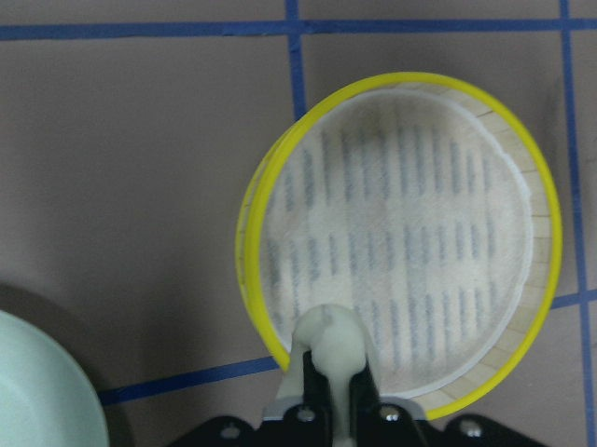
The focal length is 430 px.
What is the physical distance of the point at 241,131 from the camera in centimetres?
30.6

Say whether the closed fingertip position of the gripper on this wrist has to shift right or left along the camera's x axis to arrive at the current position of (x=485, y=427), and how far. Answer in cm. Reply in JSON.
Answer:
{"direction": "right", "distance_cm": 3.3}

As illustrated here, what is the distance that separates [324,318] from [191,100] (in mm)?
194

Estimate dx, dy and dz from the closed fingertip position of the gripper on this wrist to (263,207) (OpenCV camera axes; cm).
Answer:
(-3.4, -6.7, 8.9)

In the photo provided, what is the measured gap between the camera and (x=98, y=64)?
28.3 cm

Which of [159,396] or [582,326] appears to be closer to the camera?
[159,396]

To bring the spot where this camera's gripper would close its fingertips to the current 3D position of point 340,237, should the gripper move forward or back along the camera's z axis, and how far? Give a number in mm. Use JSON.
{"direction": "forward", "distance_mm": 141}

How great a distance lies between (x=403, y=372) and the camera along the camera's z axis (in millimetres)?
313

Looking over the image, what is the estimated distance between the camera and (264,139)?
1.017ft

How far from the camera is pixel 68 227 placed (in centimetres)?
28.2

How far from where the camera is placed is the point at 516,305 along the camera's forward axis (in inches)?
12.41

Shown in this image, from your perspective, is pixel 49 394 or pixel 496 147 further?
pixel 496 147

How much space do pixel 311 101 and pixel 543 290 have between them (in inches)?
8.36

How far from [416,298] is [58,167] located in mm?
261

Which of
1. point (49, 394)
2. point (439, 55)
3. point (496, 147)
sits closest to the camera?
point (49, 394)

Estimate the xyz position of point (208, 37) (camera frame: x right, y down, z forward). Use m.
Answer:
(-0.065, -0.129, 0.299)

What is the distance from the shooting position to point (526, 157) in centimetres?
29.9

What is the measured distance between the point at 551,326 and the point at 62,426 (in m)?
0.387

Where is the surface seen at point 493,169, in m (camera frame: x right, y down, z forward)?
(0.139, -0.038, 0.312)

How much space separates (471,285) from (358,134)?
141 mm

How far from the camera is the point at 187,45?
0.971 ft

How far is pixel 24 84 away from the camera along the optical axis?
273 millimetres

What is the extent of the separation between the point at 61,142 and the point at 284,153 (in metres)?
0.150

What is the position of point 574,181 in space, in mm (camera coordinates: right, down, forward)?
(237, -36, 375)

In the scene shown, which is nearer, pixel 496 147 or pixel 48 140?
pixel 48 140

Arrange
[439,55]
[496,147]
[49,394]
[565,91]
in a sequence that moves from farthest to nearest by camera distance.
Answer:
[565,91] > [439,55] > [496,147] > [49,394]

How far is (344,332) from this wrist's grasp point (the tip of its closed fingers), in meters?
0.017
